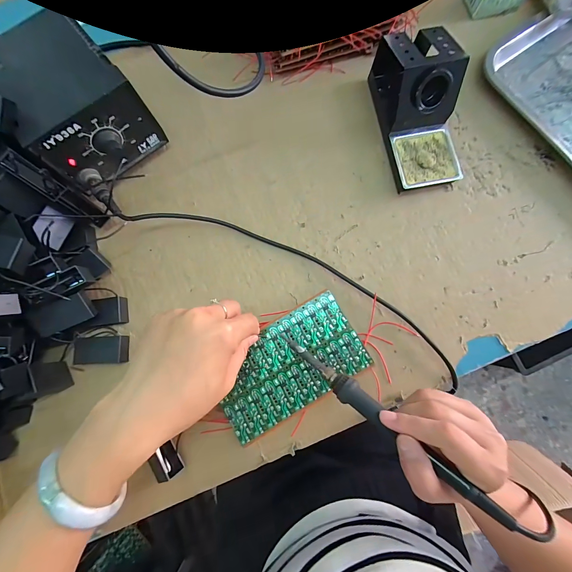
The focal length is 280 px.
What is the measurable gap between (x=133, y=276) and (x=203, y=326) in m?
0.17

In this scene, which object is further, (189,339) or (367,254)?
(367,254)

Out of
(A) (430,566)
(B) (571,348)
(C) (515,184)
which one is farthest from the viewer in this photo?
(B) (571,348)

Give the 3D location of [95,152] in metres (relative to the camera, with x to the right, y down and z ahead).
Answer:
(-0.200, -0.141, 0.293)

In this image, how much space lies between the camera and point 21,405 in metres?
0.29

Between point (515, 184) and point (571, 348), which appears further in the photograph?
point (571, 348)

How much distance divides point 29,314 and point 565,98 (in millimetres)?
650

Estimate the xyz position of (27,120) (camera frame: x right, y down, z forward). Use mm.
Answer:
(-234, -150, 252)

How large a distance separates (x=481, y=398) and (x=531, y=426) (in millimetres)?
198

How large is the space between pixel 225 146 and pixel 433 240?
275 millimetres

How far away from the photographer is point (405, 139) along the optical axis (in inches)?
12.94

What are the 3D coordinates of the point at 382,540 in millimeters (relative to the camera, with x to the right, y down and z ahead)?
(100, 262, 287)

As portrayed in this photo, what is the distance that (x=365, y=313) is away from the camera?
31.1 centimetres

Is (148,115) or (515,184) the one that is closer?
(148,115)

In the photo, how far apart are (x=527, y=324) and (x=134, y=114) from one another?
0.48 metres

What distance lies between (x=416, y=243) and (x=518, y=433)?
106.3cm

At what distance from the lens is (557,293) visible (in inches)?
12.33

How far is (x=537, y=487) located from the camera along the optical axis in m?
0.70

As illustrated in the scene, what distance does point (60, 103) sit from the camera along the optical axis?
25.4cm

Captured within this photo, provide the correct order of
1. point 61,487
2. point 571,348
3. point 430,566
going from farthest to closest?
point 571,348 > point 430,566 > point 61,487

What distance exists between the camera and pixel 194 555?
0.68 metres

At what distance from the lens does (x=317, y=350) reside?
295mm

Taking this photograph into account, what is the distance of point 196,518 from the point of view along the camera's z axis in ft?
2.36
